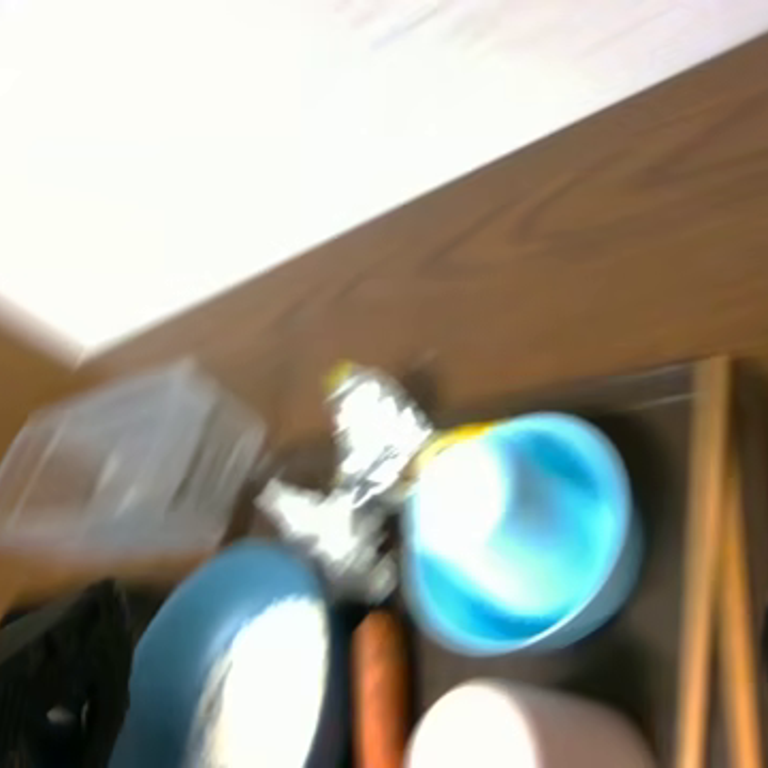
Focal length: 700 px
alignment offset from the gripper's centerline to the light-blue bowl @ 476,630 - right by 0.020 metres, down by 0.169 metres
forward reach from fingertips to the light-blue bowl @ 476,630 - 0.174 metres
